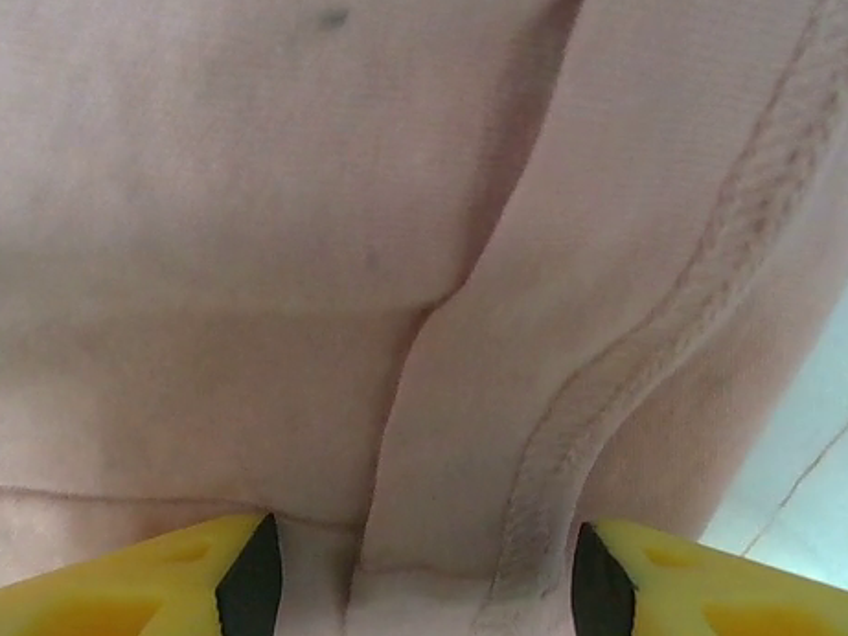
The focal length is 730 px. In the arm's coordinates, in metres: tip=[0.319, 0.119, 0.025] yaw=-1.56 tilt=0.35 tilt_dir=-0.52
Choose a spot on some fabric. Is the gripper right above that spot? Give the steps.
Fabric: at (411, 206)
Where the gripper would land: (421, 533)
Gap right in the picture ≈ -0.001 m
Gap up in the picture ≈ 0.044 m
Picture right, in the arm's axes = (cos(yaw), sin(yaw)) = (cos(-1.56), sin(-1.56)) = (0.011, -1.000)
Picture up, in the arm's axes = (-sin(yaw), cos(yaw)) = (1.000, 0.011)
Move = gap right · picture right + gap up · picture up = -0.001 · (0.011, -1.000) + 0.044 · (1.000, 0.011) = (0.044, 0.001) m
Goal = tip + move = (0.319, 0.119) + (0.044, 0.001) = (0.363, 0.120) m
Length of the move = √(0.044² + 0.001²) = 0.044 m
Lined up (within 0.02 m)? 0.044 ≥ 0.02, so no
